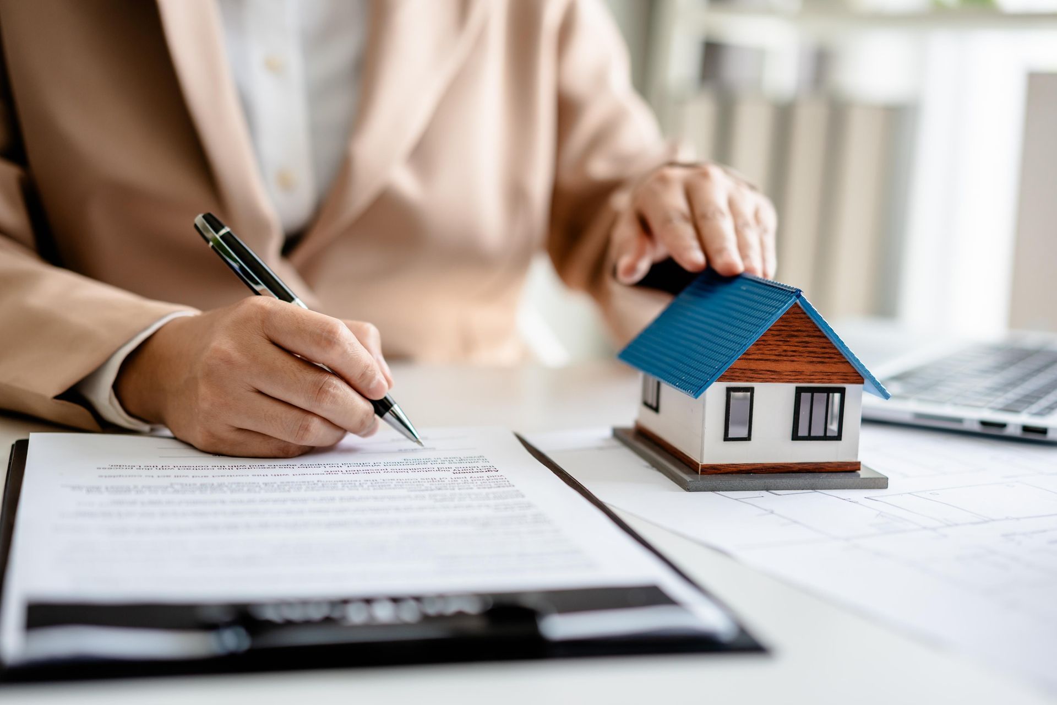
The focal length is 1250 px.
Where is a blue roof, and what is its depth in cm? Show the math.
Location: (721, 331)
Endpoints: (621, 350), (824, 320)
Span in pixels = sqrt((824 - 621)**2 + (350 - 320)**2) = 205 px
Real span ~ 8.4 cm
Distance from the camera = focal length * real span / span in pixels = 1250 * 8.4 / 205 = 51.2 cm
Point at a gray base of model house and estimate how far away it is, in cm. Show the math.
Location: (742, 479)
Endpoints: (613, 437), (886, 487)
Span in pixels = sqrt((886 - 613)**2 + (487 - 437)**2) = 278 px
Real span ~ 10.8 cm
Distance from the camera = focal length * real span / span in pixels = 1250 * 10.8 / 278 = 48.6 cm
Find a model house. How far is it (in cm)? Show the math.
Location: (748, 379)
Endpoints: (634, 339), (859, 419)
Span in pixels = sqrt((859 - 634)**2 + (419 - 339)**2) = 239 px
Real span ~ 9.4 cm
Distance from the camera = focal length * real span / span in pixels = 1250 * 9.4 / 239 = 49.2 cm
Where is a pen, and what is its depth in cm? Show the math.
Location: (281, 293)
Endpoints: (199, 217), (421, 443)
Span in pixels = sqrt((421 - 199)**2 + (443 - 217)**2) = 317 px
Real span ~ 13.3 cm
Distance from the camera = focal length * real span / span in pixels = 1250 * 13.3 / 317 = 52.4 cm
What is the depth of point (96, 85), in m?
0.679
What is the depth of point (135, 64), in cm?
68.8
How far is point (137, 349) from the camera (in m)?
0.531
